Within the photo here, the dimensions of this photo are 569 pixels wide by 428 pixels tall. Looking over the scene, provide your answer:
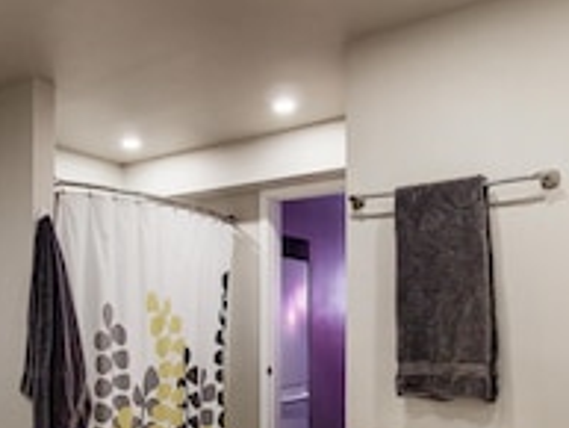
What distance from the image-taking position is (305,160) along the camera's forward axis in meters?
3.67

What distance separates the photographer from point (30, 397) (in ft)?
8.70

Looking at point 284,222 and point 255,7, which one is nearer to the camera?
point 255,7

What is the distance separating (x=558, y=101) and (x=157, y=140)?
2370mm

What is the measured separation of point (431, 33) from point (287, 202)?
2195 millimetres

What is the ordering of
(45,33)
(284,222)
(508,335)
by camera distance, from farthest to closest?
(284,222), (45,33), (508,335)

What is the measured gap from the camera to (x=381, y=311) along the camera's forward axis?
2362 mm

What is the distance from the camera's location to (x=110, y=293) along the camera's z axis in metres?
3.16

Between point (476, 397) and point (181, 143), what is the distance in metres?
2.51

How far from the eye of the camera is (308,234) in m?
5.16

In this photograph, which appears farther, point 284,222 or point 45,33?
point 284,222

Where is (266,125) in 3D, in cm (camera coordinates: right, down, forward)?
(-12, -44, 370)

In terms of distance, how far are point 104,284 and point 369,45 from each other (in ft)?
5.34

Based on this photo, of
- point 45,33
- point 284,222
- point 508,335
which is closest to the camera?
point 508,335

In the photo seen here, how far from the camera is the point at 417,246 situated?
225 centimetres

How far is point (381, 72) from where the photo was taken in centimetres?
256

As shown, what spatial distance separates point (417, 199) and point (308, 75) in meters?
0.96

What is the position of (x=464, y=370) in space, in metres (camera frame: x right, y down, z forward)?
(0.57, 0.52, 2.10)

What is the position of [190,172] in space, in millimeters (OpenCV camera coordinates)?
(-621, -220, 4143)

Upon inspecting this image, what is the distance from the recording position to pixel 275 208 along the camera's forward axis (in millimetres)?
4109

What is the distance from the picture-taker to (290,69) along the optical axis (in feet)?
9.61

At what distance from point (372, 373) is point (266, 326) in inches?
68.4
